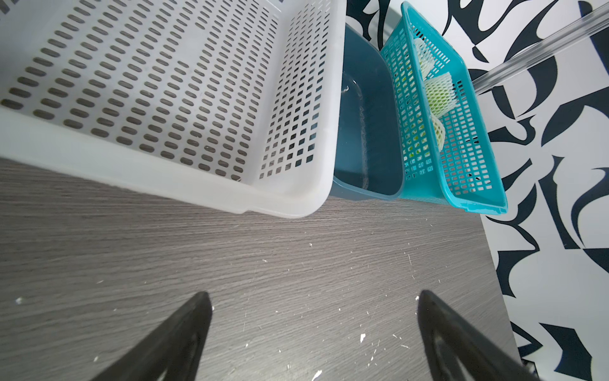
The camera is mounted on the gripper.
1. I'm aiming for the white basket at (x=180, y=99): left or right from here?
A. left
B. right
A
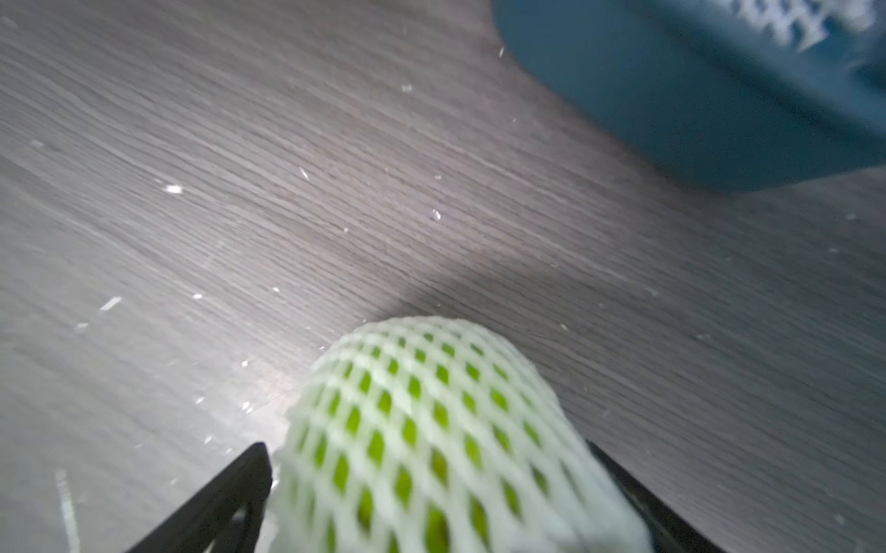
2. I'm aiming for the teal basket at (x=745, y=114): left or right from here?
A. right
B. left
A
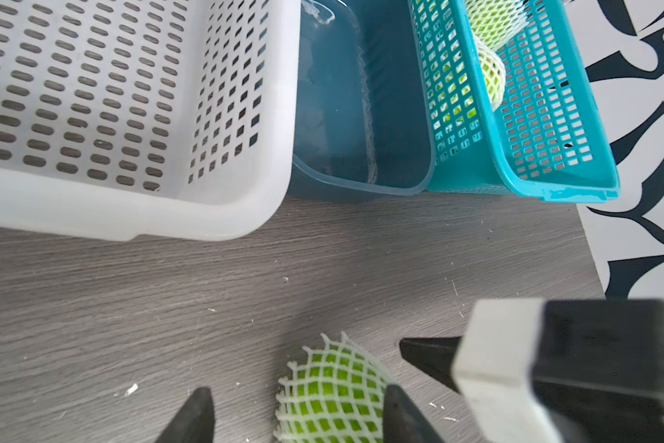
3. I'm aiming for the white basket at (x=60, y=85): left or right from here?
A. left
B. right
A
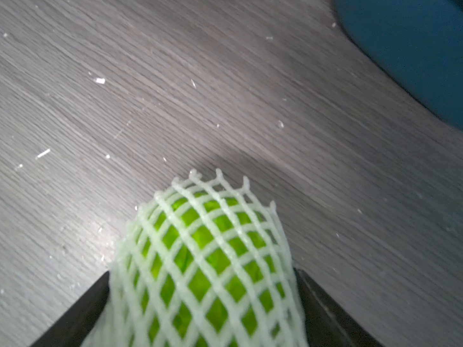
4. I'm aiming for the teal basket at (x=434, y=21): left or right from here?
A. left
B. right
B
